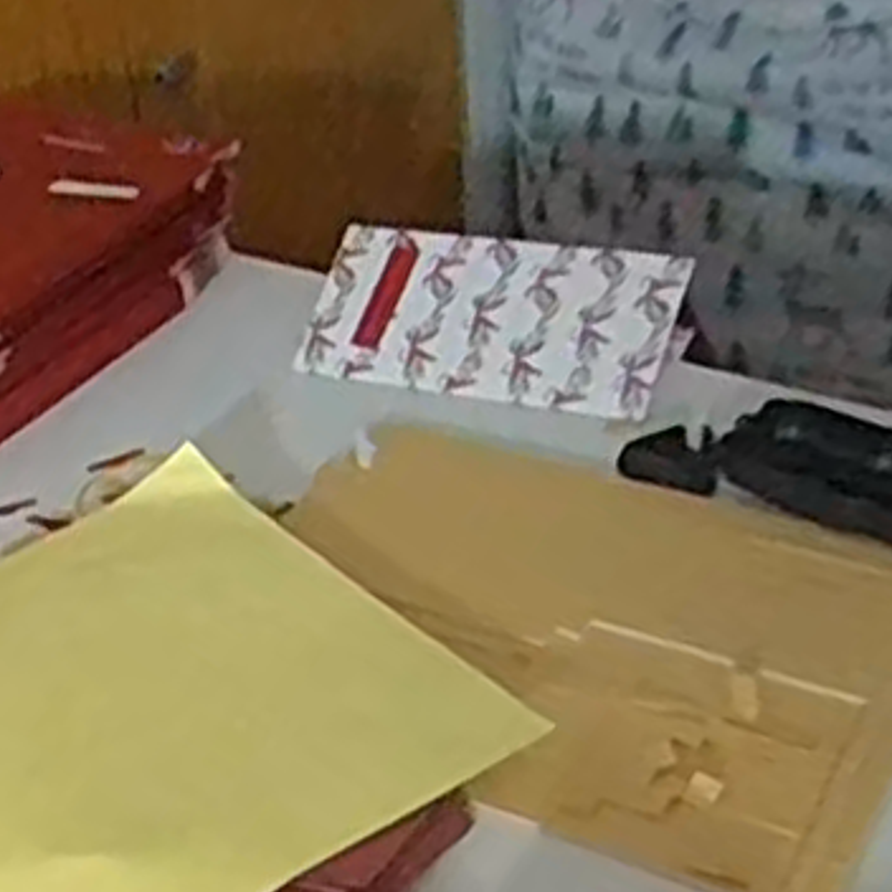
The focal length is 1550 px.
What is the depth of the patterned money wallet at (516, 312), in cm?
74.0
